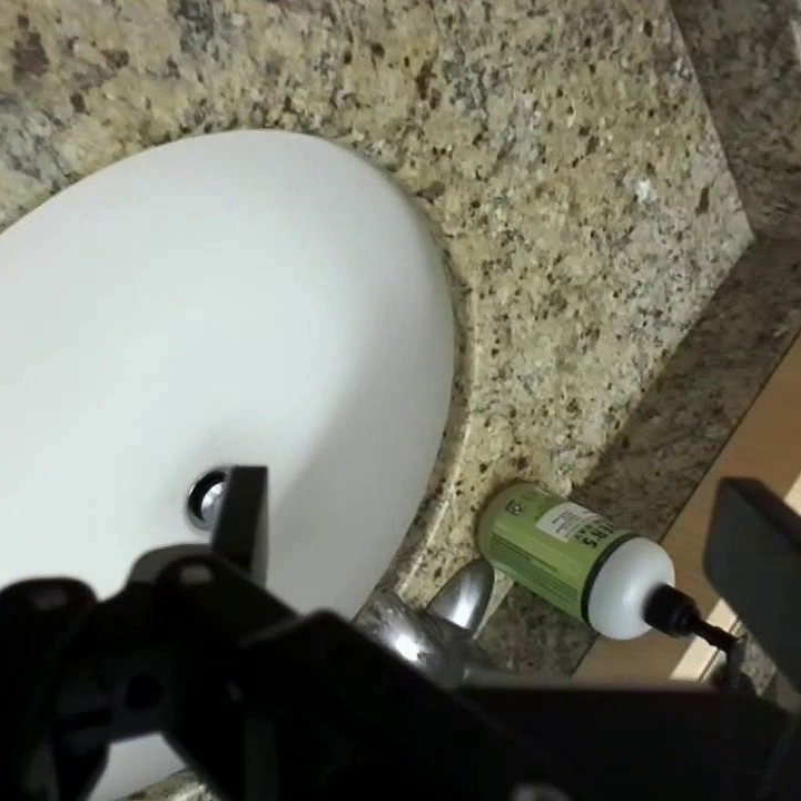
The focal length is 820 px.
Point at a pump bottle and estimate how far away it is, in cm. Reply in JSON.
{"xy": [552, 556], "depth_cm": 54.1}
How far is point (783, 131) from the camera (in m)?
0.59
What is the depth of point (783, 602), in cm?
13.5
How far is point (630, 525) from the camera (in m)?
0.61
